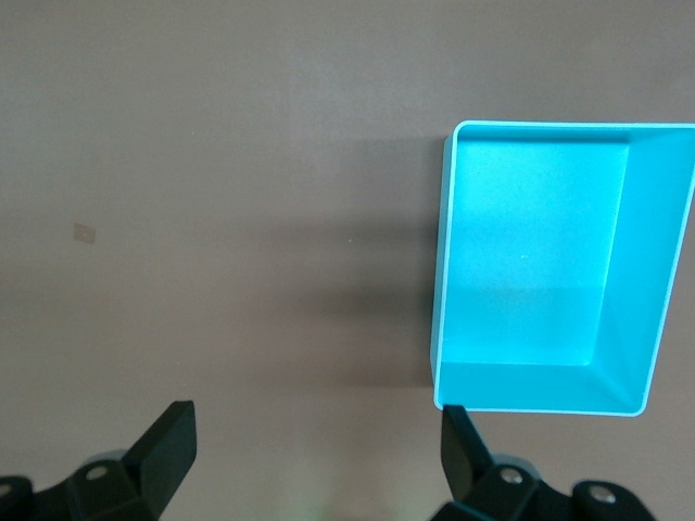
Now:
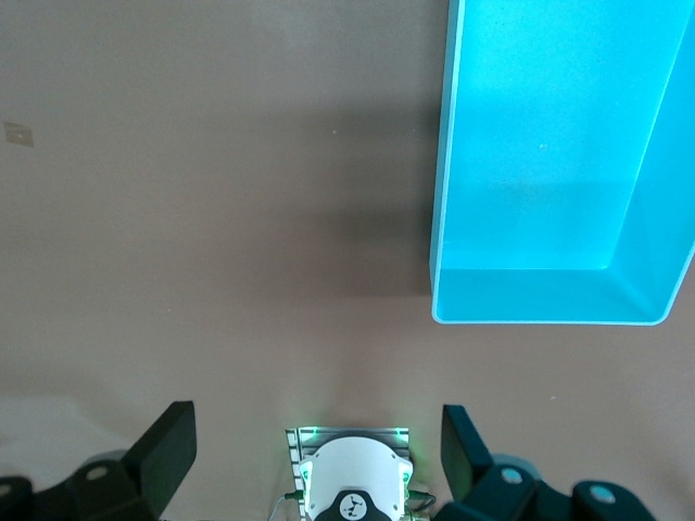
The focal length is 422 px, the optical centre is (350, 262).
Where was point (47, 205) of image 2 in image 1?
[93, 293]
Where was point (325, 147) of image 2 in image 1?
[342, 252]
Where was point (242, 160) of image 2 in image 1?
[270, 260]
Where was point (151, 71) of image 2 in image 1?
[204, 187]
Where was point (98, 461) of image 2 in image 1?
on the gripper
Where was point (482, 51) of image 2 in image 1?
[471, 183]
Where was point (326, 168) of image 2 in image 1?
[341, 270]
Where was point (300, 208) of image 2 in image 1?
[317, 304]
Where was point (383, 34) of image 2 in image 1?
[393, 167]
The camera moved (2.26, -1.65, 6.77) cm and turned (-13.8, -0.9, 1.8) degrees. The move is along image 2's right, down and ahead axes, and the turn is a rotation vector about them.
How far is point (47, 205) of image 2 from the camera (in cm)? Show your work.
Same point in image 1: (93, 293)
Lens distortion: small
Without the rotation = (93, 293) rotated by (13.8, 0.9, -1.8) degrees = (99, 199)
Shift in x = 99 - 47 = 52 px
Pixels from centre = 99 - 350 = -251 px
Depth = (focal length * move right - pixels from centre * move ahead) / shift = (422 * 2.26 - (-251) * 6.77) / 52 = (953.72 - (-1699.27)) / 52 = 2652.99 / 52 = 51.0 cm
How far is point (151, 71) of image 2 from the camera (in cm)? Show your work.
Same point in image 1: (204, 187)
Lens distortion: small
Without the rotation = (204, 187) rotated by (13.8, 0.9, -1.8) degrees = (197, 81)
Shift in x = 197 - 151 = 46 px
Pixels from centre = 197 - 350 = -153 px
Depth = (focal length * move right - pixels from centre * move ahead) / shift = (422 * 2.26 - (-153) * 6.77) / 46 = (953.72 - (-1035.81)) / 46 = 1989.53 / 46 = 43.3 cm
